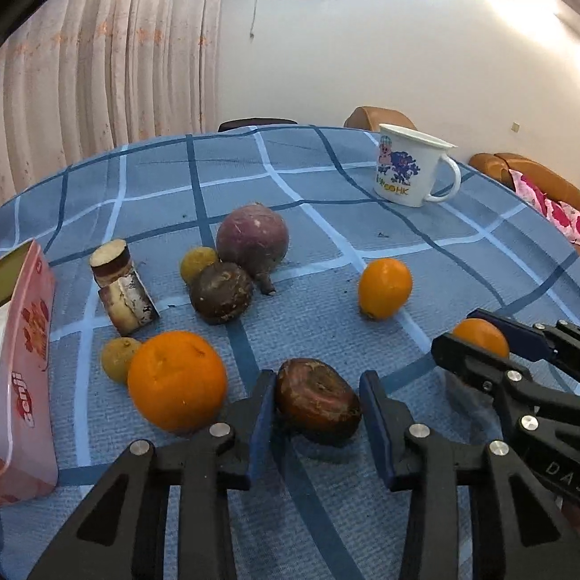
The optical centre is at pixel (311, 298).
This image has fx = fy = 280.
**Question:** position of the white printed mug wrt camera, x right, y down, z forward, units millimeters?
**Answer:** (107, -170, 282)

